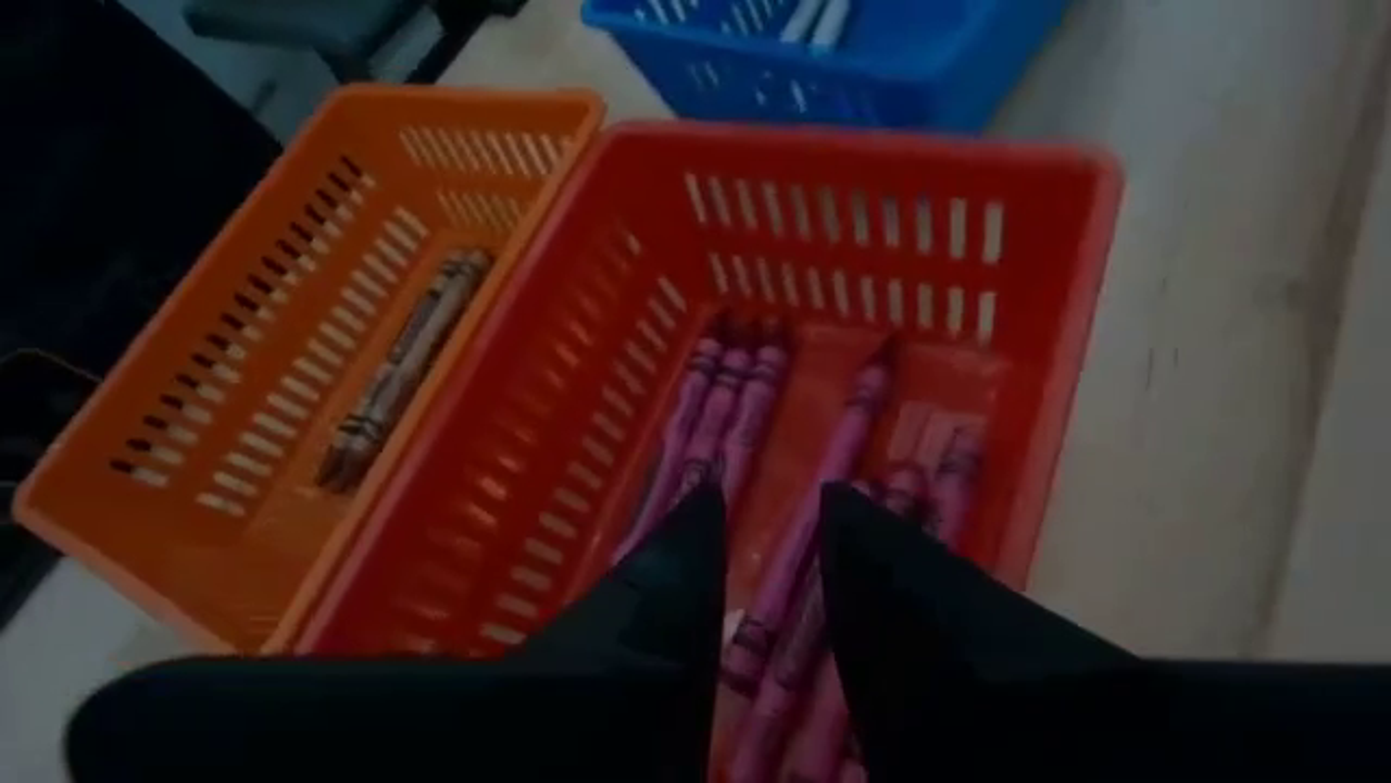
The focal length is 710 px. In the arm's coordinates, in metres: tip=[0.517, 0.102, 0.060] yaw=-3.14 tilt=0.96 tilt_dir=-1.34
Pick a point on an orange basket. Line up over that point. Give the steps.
Orange basket: pixel (327, 153)
Where the gripper would land: (829, 607)
Error right in the picture ~ -0.139 m
Error up in the picture ~ 0.141 m
Picture right, in the arm's axes = (cos(yaw), sin(yaw)) = (cos(-3.14), sin(-3.14)) = (-1.000, -0.002)
Picture up, in the arm's axes = (-sin(yaw), cos(yaw)) = (0.002, -1.000)
Move = error right * picture right + error up * picture up = -0.139 * (-1.000, -0.002) + 0.141 * (0.002, -1.000) = (0.139, -0.141) m
Target = tip + move = (0.517, 0.102) + (0.139, -0.141) = (0.656, -0.039) m
Distance to move = sqrt(0.139**2 + (-0.141)**2) = 0.198 m
Lined up to begin with (within 0.02 m)? 0.198 >= 0.02, so no
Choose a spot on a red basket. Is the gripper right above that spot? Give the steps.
Red basket: pixel (1044, 185)
Where the gripper would land: (829, 607)
Error right in the picture ~ 0.053 m
Error up in the picture ~ 0.057 m
Picture right, in the arm's axes = (cos(yaw), sin(yaw)) = (cos(-3.14), sin(-3.14)) = (-1.000, -0.002)
Picture up, in the arm's axes = (-sin(yaw), cos(yaw)) = (0.002, -1.000)
Move = error right * picture right + error up * picture up = 0.053 * (-1.000, -0.002) + 0.057 * (0.002, -1.000) = (-0.053, -0.057) m
Target = tip + move = (0.517, 0.102) + (-0.053, -0.057) = (0.464, 0.045) m
Distance to move = sqrt((-0.053)**2 + (-0.057)**2) = 0.078 m
Lined up (within 0.02 m)? 0.078 >= 0.02, so no
